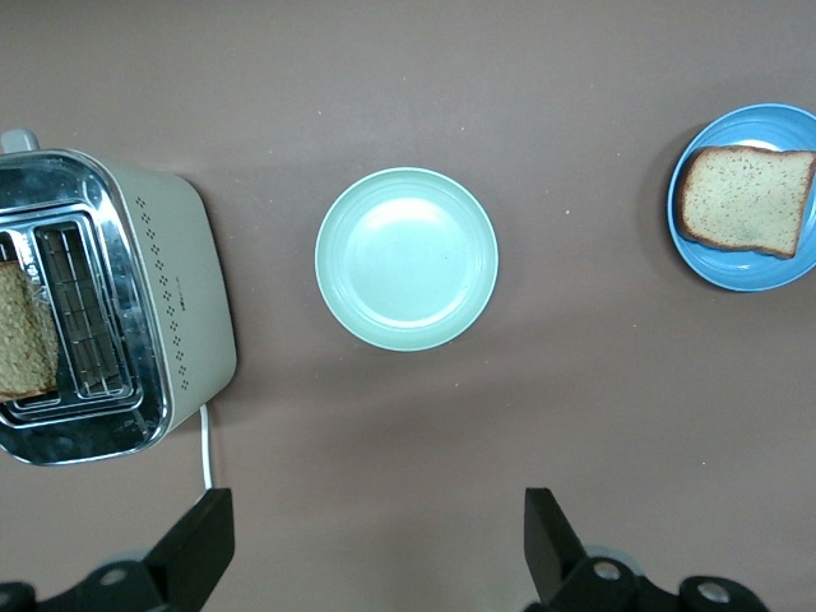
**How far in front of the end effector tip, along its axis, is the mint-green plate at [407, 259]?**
40cm

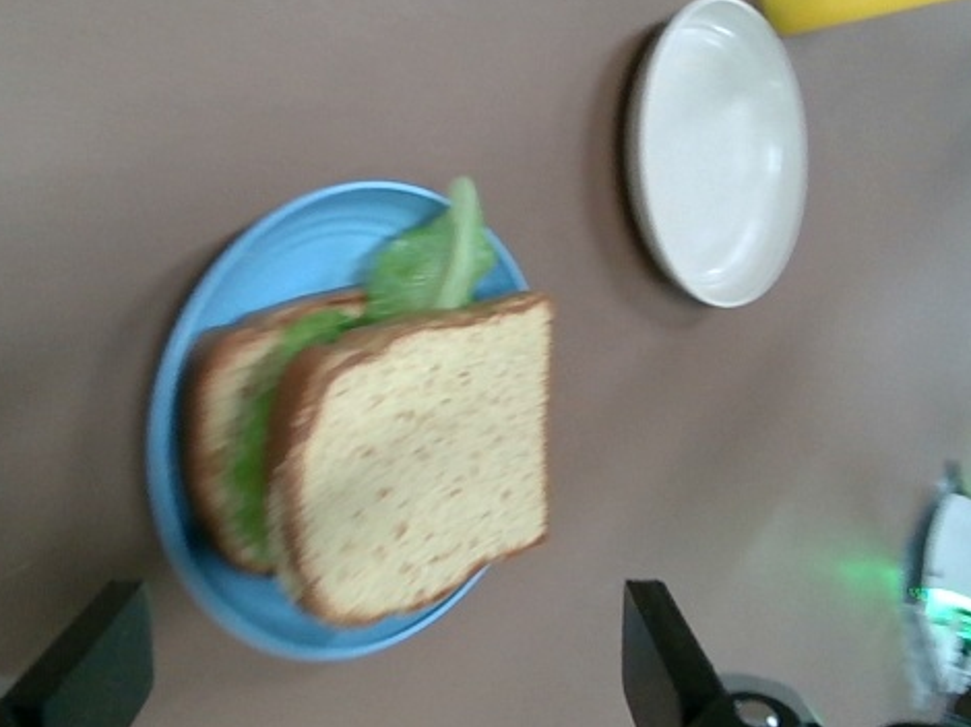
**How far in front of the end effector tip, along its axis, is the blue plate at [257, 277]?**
17cm

